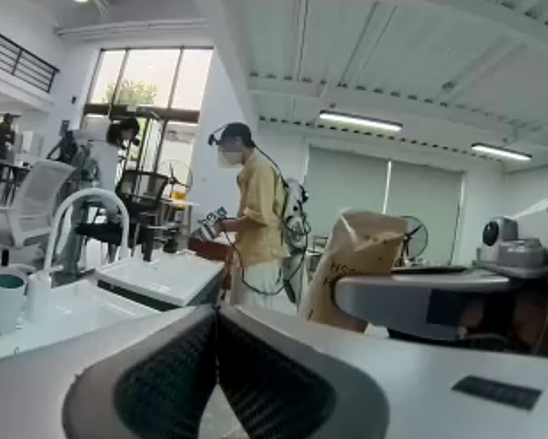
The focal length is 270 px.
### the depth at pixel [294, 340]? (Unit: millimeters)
Looks like 81 mm.

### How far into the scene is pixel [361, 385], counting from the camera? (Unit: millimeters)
Maybe 62 mm.

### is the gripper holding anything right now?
no, nothing

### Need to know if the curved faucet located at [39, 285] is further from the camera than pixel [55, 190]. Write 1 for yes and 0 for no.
0

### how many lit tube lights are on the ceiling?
two

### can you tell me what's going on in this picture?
a person in a yellowish shirt and dark cap, wearing gear on their back, stands in a bright, high-ceilinged room with a sink, office chairs and a brown paper bag around.

